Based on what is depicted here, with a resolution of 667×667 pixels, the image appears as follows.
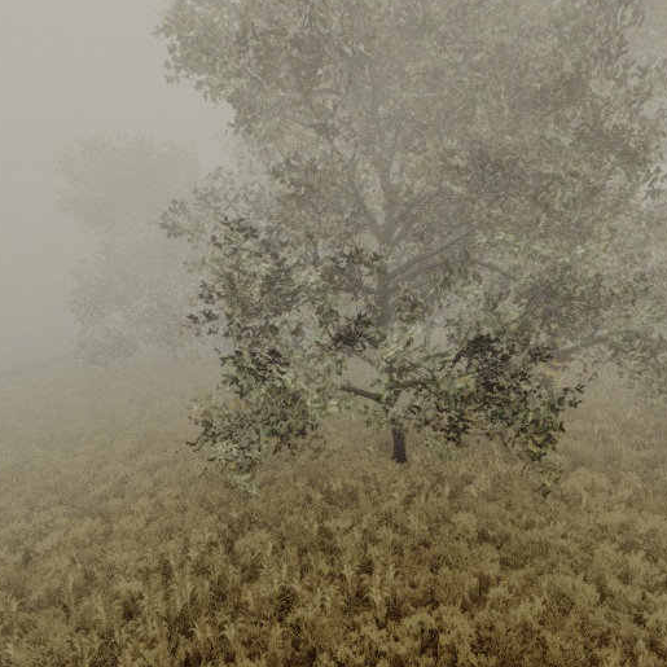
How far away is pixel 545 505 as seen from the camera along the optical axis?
928 centimetres

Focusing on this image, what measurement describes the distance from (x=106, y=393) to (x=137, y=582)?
20.8 m

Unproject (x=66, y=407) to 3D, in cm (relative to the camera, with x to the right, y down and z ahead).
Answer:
(-1450, 403, 2291)

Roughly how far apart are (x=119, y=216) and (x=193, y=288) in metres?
6.86

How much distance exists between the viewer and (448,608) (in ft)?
21.1

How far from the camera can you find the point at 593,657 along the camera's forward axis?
5.77 meters

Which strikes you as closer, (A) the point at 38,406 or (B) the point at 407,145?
(B) the point at 407,145

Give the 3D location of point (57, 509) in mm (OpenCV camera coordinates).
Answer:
(-7254, 4645, 11068)

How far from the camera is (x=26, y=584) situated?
27.5 ft

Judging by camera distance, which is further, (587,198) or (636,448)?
(636,448)

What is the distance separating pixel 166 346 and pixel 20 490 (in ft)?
64.4

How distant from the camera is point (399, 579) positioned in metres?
7.16

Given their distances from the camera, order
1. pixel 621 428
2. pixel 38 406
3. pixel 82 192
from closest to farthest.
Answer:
pixel 621 428 → pixel 38 406 → pixel 82 192

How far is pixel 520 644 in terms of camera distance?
5565 millimetres

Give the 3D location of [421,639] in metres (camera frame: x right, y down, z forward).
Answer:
(1.34, 4.62, 6.20)

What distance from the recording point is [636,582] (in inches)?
262

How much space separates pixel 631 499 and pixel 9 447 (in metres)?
21.1

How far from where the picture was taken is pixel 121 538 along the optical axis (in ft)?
32.3

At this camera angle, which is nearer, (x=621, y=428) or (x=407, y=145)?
(x=407, y=145)

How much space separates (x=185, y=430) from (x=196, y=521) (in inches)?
291

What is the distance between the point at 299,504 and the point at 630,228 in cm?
1142

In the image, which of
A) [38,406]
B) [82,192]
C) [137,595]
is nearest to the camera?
[137,595]
